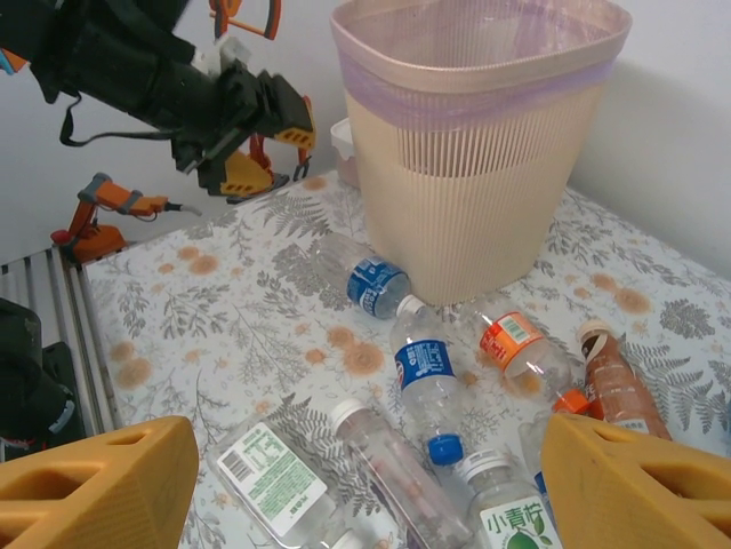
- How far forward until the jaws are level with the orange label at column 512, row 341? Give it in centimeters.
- Approx. 30.7 cm.
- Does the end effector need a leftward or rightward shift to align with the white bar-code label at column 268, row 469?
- Hmm, left.
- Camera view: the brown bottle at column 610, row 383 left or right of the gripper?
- Right.
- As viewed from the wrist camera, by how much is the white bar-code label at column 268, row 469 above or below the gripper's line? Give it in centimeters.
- The white bar-code label at column 268, row 469 is 25.6 cm down.
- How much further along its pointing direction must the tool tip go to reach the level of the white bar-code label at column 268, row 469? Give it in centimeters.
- Approx. 20.8 cm.
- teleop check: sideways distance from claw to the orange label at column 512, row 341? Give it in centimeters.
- Probably 14.6 cm to the right.
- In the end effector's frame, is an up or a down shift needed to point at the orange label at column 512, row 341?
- For pointing at the orange label at column 512, row 341, the required vertical shift in the gripper's frame is down.
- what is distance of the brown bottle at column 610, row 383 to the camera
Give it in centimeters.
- That's 42.0 cm.
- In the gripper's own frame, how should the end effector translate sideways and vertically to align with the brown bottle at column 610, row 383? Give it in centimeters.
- Shift 22.8 cm to the right and 20.6 cm down.
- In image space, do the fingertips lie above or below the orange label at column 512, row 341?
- The fingertips appear below the orange label at column 512, row 341 in the camera image.
